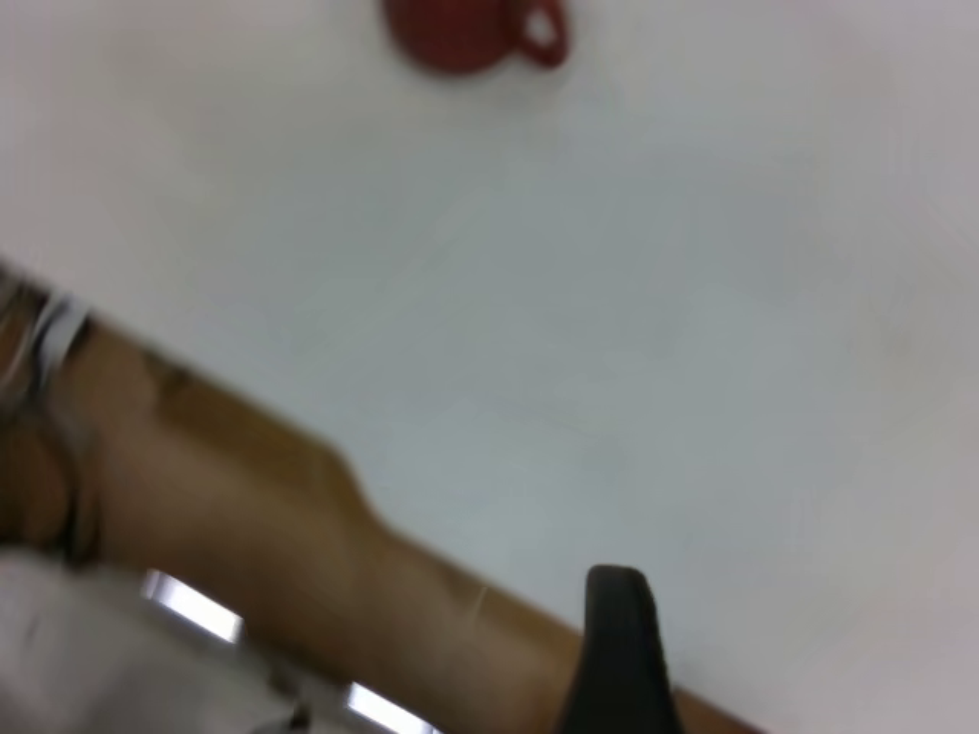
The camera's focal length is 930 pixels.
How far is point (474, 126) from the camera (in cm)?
58.2
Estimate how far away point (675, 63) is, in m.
0.588
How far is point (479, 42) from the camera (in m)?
0.541
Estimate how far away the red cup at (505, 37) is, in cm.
56.3
